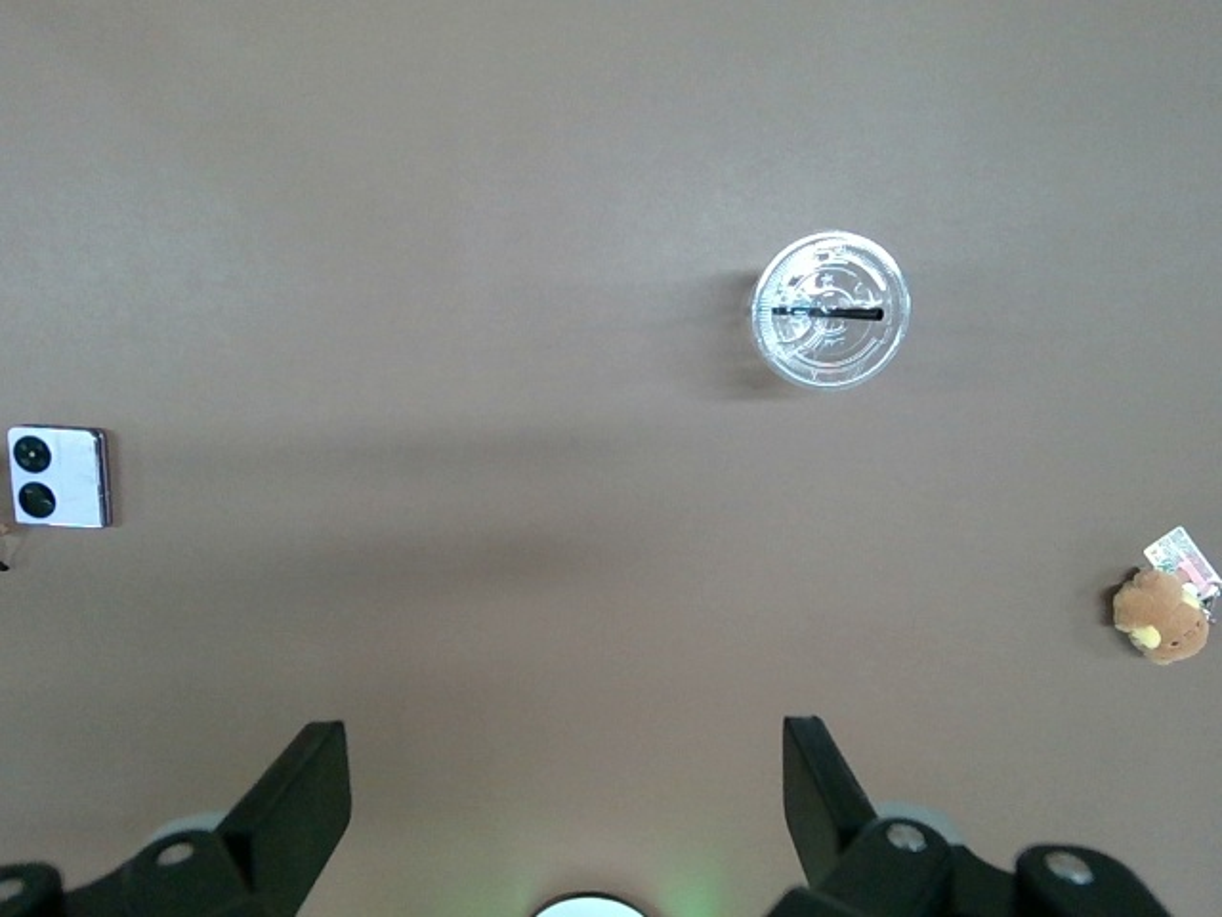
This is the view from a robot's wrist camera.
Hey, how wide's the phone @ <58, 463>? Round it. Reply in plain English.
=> I'd estimate 3 inches.
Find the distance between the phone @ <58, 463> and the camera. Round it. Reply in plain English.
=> Somewhere near 24 inches.
